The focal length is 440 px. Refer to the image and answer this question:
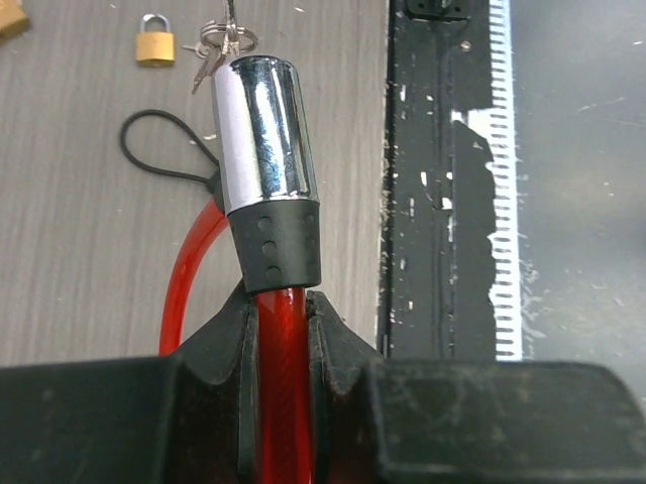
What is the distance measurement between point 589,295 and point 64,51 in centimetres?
58.2

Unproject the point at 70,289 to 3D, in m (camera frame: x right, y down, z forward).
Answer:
(-0.232, 0.044, 0.387)

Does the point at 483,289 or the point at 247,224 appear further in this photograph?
the point at 483,289

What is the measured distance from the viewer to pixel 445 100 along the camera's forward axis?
46.6 cm

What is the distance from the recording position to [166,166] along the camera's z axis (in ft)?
1.372

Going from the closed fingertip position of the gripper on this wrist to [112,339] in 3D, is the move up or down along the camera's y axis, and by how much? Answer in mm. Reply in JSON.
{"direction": "down", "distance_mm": 70}

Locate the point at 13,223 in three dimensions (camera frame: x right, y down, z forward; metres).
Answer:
(-0.290, -0.017, 0.391)

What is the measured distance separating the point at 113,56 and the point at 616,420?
505 millimetres

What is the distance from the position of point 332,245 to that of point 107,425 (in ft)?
1.296

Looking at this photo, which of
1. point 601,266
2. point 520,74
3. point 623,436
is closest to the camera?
point 623,436

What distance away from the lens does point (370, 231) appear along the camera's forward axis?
1.418ft

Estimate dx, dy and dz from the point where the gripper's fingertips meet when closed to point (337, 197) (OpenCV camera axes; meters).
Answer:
(0.025, -0.063, 0.285)

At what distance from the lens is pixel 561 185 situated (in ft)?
1.518

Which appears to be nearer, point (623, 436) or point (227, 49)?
point (623, 436)

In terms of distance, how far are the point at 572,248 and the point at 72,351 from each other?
491mm

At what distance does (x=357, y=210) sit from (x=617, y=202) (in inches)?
10.75

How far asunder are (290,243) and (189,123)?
367mm

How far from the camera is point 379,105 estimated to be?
1.501 ft

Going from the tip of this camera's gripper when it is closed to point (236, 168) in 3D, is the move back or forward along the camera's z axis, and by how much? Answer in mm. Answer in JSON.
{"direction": "back", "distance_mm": 40}

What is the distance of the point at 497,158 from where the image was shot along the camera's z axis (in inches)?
18.09

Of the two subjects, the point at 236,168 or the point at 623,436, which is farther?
the point at 236,168

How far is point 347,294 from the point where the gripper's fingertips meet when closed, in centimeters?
27.3

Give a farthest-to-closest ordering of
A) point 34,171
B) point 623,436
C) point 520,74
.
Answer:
point 520,74
point 34,171
point 623,436

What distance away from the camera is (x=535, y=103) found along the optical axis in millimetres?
477

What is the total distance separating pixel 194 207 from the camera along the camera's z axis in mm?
415

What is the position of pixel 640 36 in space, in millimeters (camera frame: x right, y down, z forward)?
(358, -232, 509)

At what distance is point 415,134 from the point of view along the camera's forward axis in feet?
1.494
